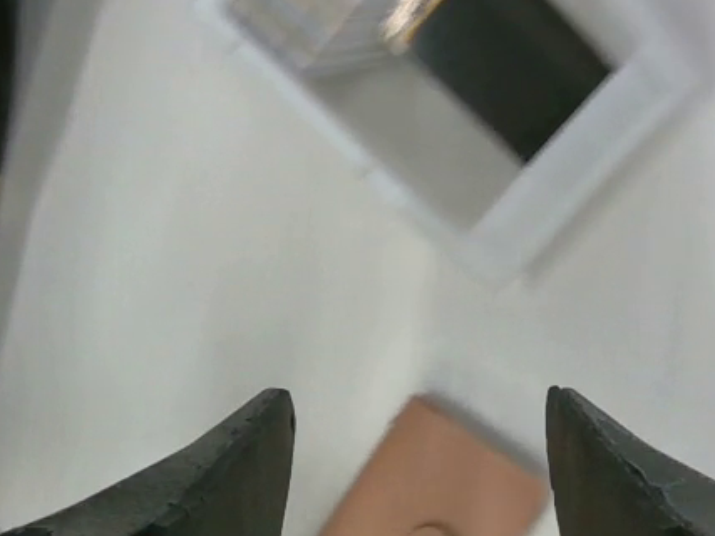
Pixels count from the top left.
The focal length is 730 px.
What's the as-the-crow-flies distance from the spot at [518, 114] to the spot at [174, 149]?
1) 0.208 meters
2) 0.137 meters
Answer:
1
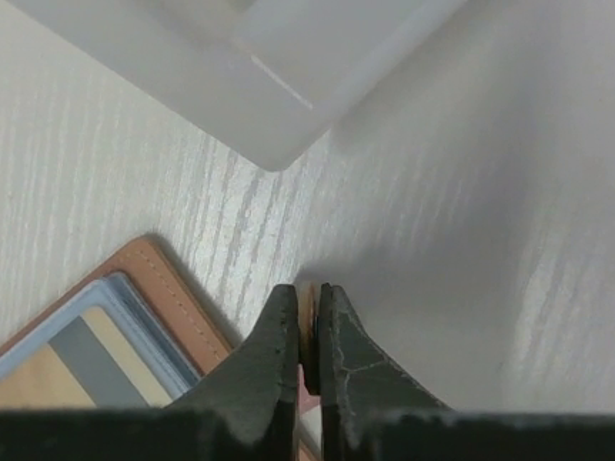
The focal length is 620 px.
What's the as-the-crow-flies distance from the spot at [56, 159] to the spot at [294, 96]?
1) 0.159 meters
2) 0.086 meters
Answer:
2
